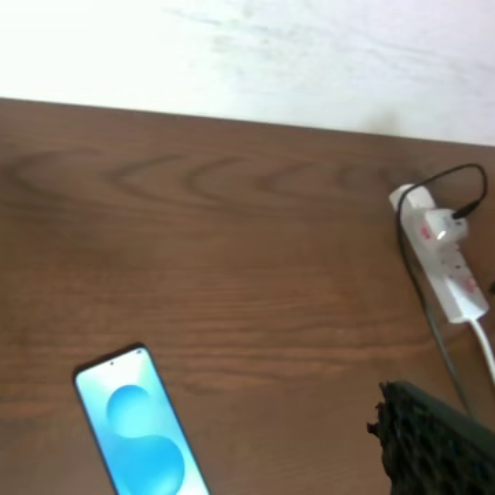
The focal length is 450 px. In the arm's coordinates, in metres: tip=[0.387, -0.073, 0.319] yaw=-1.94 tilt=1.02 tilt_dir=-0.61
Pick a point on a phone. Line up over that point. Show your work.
Phone: at (127, 403)
Going straight down, the gripper lands at: (38, 473)
Error right in the picture ≈ 0.068 m
Error up in the picture ≈ 0.058 m
Picture right, in the arm's axes = (cos(yaw), sin(yaw)) = (cos(-1.94), sin(-1.94)) = (-0.361, -0.933)
Picture up, in the arm's axes = (-sin(yaw), cos(yaw)) = (0.933, -0.361)
Move = error right * picture right + error up * picture up = 0.068 * (-0.361, -0.933) + 0.058 * (0.933, -0.361) = (0.030, -0.084) m
Target = tip + move = (0.387, -0.073) + (0.030, -0.084) = (0.417, -0.157) m
Length of the move = sqrt(0.030^2 + (-0.084)^2) = 0.089 m
Lined up already (within 0.02 m)? 0.089 >= 0.02, so no
